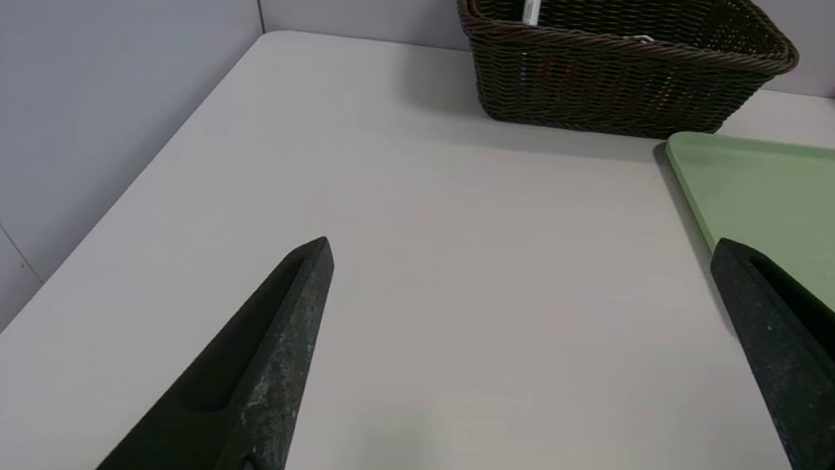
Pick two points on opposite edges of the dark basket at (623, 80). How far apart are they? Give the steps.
True size ≈ 27.0 cm
Edge pixels: (473, 62), (798, 62)
Size in pixels = 798 - 473 = 325 px
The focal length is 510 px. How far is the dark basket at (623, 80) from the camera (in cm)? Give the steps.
Depth = focal length × true size / size in pixels = 510 × 27.0 / 325 = 42.4 cm
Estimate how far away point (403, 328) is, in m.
0.30
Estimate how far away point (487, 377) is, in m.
0.28
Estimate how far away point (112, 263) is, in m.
0.31
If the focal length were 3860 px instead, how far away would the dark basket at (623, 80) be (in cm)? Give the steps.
Depth = focal length × true size / size in pixels = 3860 × 27.0 / 325 = 320.7 cm
